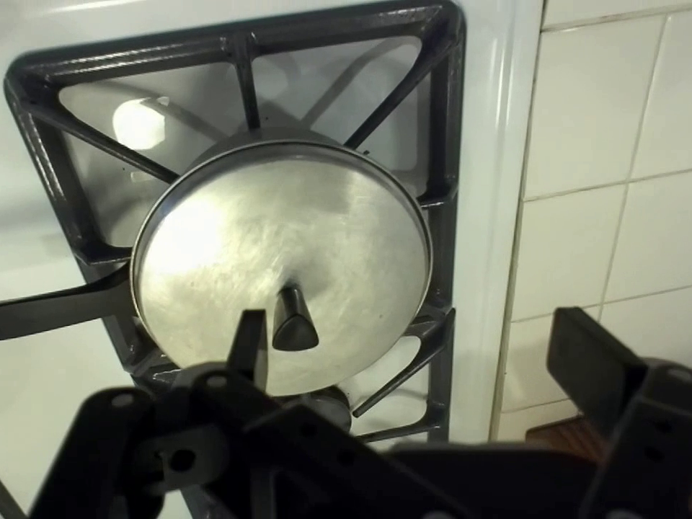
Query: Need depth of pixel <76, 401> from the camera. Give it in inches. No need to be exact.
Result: 16 in
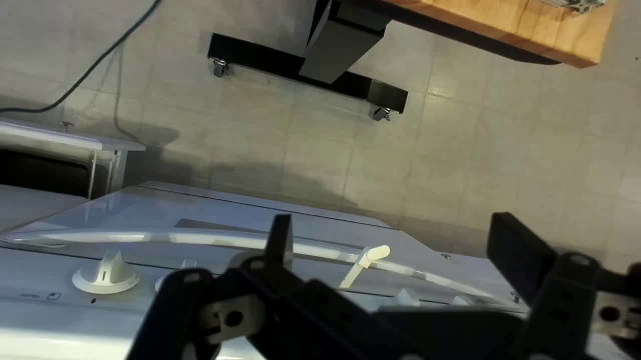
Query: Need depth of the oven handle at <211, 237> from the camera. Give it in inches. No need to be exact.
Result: 19 in
